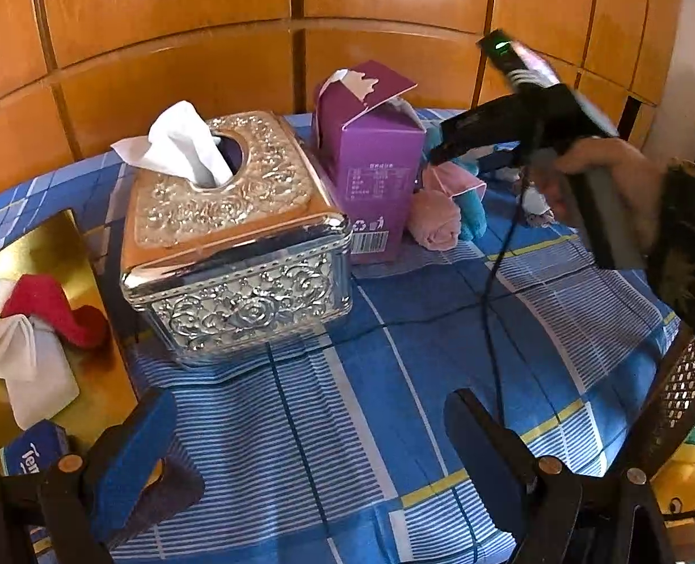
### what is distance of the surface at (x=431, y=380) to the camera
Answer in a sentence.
The surface at (x=431, y=380) lies at roughly 8.4 inches from the camera.

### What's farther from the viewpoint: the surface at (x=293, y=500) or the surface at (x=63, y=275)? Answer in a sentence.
Depth comparison of the surface at (x=293, y=500) and the surface at (x=63, y=275): the farther is the surface at (x=63, y=275).

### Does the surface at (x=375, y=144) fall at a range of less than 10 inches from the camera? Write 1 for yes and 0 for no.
1

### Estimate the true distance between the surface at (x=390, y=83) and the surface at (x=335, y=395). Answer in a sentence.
The vector from the surface at (x=390, y=83) to the surface at (x=335, y=395) has a length of 8.0 inches.

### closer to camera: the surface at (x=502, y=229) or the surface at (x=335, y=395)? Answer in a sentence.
Of the surface at (x=502, y=229) and the surface at (x=335, y=395), the camera is closer to the surface at (x=335, y=395).

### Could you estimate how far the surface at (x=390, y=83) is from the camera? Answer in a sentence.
From the viewpoint of this photo, the surface at (x=390, y=83) is 8.1 inches away.

